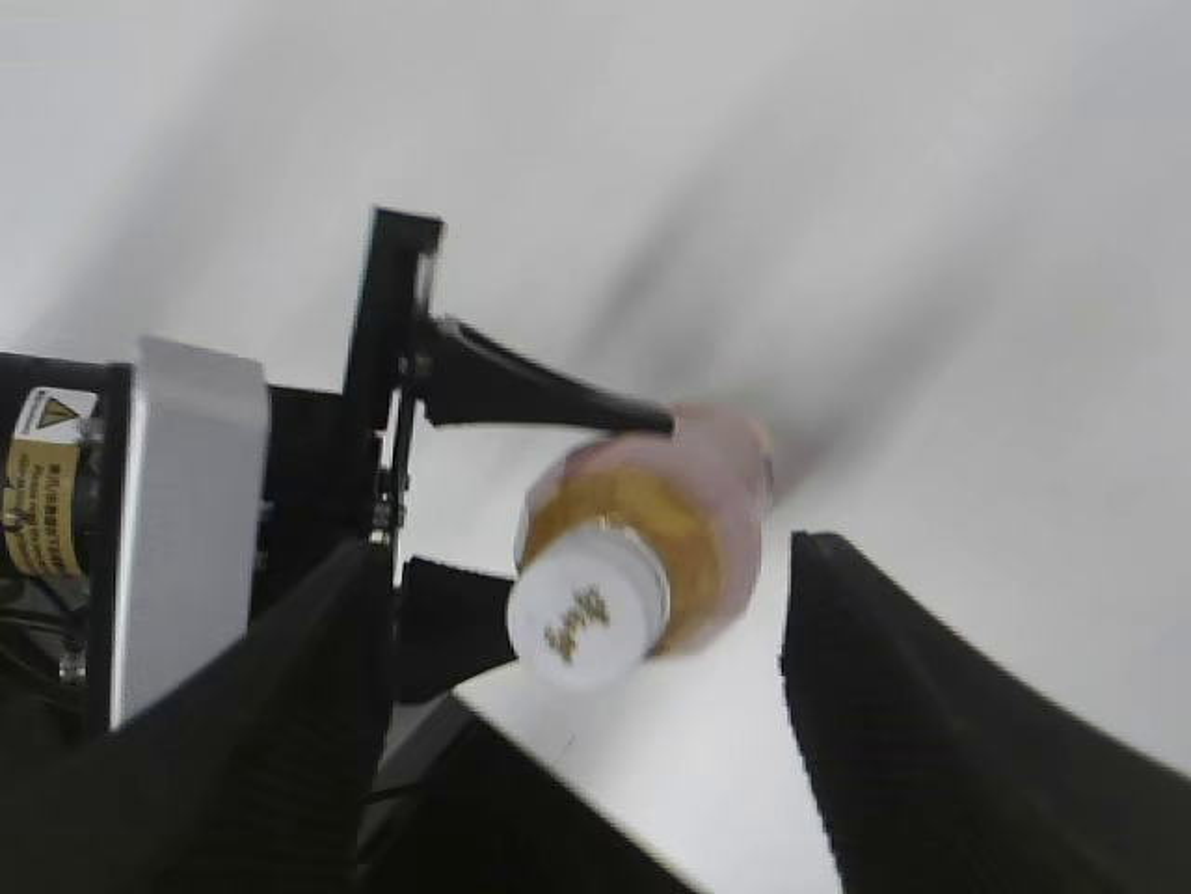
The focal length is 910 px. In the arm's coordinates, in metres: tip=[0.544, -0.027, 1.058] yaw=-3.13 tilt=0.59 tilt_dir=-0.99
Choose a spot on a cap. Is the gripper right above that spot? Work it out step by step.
Cap: at (587, 604)
Where the gripper would land: (735, 539)
Error right in the picture ≈ -0.021 m
Error up in the picture ≈ -0.010 m
Picture right, in the arm's axes = (cos(yaw), sin(yaw)) = (cos(-3.13), sin(-3.13)) = (-1.000, -0.012)
Picture up, in the arm's axes = (-sin(yaw), cos(yaw)) = (0.012, -1.000)
Move = error right × picture right + error up × picture up = -0.021 × (-1.000, -0.012) + (-0.010) × (0.012, -1.000) = (0.021, 0.010) m
Target = tip + move = (0.544, -0.027) + (0.021, 0.010) = (0.565, -0.017) m
Distance to move = √(0.021² + 0.010²) = 0.023 m
Lined up (within 0.02 m)? 0.023 ≥ 0.02, so no
